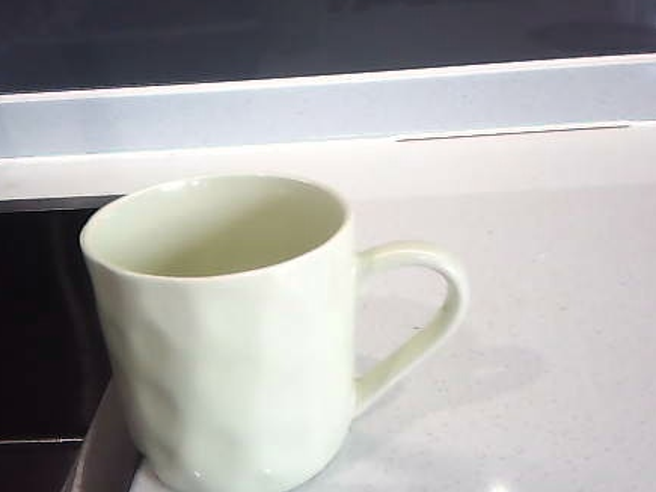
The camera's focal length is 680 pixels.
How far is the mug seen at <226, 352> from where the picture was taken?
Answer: about 20.2 centimeters
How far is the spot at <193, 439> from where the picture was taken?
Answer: about 22.0 centimeters
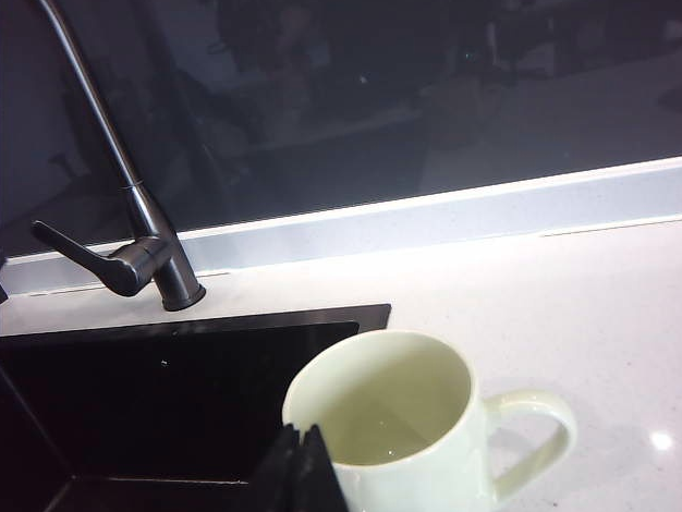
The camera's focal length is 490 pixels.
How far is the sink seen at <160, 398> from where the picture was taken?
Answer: about 51.7 centimeters
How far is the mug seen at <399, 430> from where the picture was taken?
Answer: about 27.1 centimeters
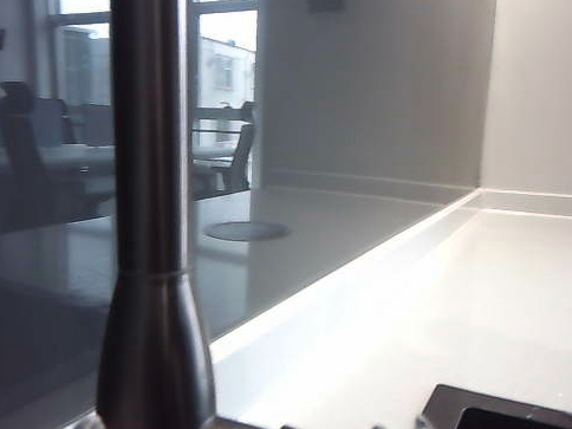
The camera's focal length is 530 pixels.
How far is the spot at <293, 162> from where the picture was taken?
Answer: about 45.7 centimeters
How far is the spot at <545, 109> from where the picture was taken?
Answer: about 114.6 centimeters
